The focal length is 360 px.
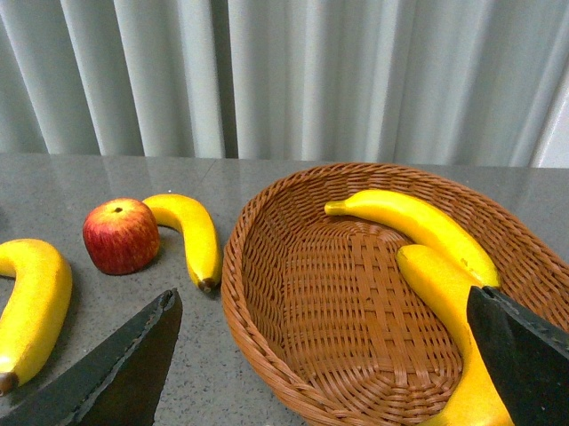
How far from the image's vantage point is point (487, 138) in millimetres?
616

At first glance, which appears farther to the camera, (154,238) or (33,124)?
(33,124)

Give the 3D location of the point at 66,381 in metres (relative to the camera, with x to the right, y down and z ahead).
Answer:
(-0.041, 0.031, 0.066)

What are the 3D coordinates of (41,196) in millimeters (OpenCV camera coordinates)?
(-346, -29, 496)

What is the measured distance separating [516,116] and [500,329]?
2.067 ft

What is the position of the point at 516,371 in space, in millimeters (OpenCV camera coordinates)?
(54, 36, 82)

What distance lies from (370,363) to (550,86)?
0.553 metres

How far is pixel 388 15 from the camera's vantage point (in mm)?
522

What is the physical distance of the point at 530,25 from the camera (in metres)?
0.524

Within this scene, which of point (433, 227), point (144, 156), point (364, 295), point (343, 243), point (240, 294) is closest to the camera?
point (240, 294)

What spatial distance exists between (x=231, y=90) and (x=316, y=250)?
36.0 cm

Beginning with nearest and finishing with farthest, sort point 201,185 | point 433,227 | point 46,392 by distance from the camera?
point 46,392, point 433,227, point 201,185

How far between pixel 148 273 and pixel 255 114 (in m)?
0.361

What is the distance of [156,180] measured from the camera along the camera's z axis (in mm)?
546

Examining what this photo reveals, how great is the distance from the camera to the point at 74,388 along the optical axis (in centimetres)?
6.4

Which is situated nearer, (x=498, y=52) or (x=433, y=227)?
(x=433, y=227)

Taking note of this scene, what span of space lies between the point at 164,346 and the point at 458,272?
0.834 feet

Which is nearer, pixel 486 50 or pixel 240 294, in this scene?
pixel 240 294

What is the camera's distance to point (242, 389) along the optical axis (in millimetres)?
243

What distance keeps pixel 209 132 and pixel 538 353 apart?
60.6 centimetres

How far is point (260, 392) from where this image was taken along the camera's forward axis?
0.241 m

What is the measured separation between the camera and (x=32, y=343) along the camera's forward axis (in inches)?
9.46

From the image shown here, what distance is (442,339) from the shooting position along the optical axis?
0.265 meters
